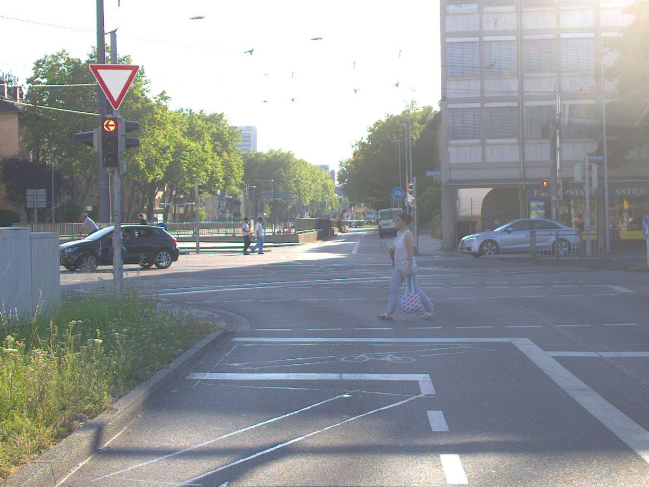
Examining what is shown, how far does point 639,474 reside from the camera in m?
8.48

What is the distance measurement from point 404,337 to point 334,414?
280 inches

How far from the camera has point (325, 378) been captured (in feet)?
43.9

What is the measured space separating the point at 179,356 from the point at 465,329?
6.38 m

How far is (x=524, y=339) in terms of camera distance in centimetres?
1769

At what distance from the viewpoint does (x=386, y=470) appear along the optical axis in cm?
856

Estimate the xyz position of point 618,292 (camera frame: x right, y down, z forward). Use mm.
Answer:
(5795, 956, 27445)

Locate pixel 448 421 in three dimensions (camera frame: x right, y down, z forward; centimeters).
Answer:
(95, 136, 1073)

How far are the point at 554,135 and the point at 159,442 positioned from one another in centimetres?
5735

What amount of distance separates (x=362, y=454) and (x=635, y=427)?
2412 mm

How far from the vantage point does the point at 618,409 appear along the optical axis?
1126 cm

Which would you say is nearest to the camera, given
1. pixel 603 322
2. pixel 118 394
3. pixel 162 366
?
pixel 118 394

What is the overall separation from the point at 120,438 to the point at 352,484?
2.05 metres

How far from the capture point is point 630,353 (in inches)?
623

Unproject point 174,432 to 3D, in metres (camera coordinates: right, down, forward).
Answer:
(-1.07, 1.35, 9.97)

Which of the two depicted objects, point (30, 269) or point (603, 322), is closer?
point (30, 269)

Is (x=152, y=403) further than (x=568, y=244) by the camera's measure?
No

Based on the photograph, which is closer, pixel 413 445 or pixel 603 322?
pixel 413 445

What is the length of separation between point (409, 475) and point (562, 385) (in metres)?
4.86

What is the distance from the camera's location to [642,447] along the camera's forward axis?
30.7ft

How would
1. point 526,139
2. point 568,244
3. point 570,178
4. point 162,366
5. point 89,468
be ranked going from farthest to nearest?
point 526,139 → point 570,178 → point 568,244 → point 162,366 → point 89,468

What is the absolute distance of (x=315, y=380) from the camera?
13.2 meters

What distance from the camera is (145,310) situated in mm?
15937
